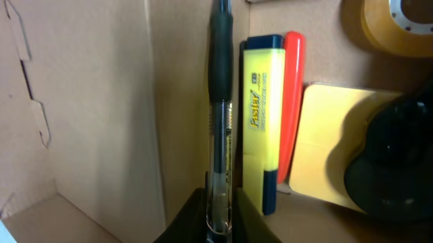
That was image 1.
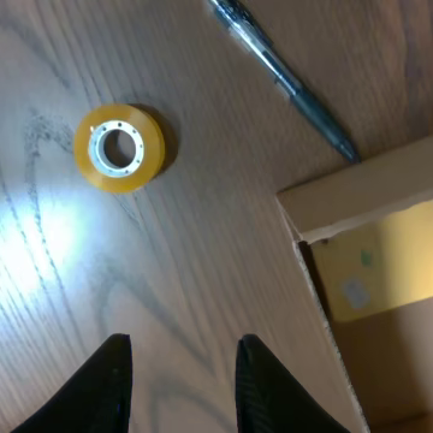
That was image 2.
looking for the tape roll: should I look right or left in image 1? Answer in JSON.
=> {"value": "right"}
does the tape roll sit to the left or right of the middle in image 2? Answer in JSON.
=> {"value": "left"}
